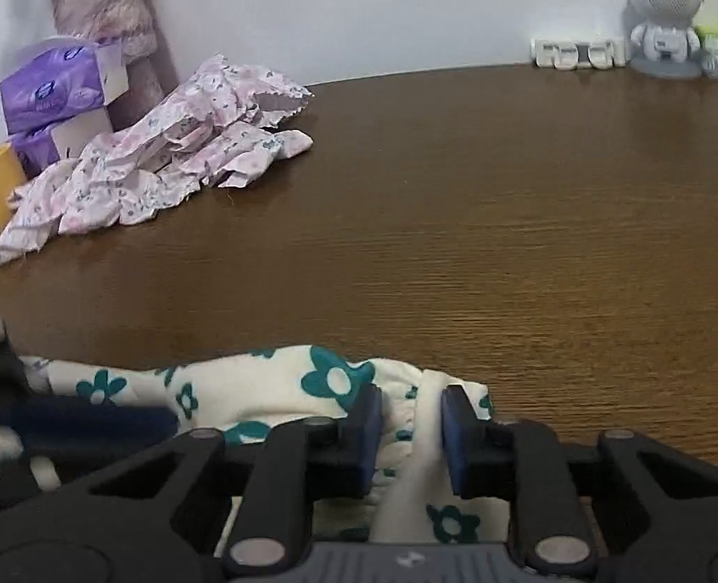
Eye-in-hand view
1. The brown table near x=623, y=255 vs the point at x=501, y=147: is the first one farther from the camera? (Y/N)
N
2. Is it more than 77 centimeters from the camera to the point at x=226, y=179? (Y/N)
N
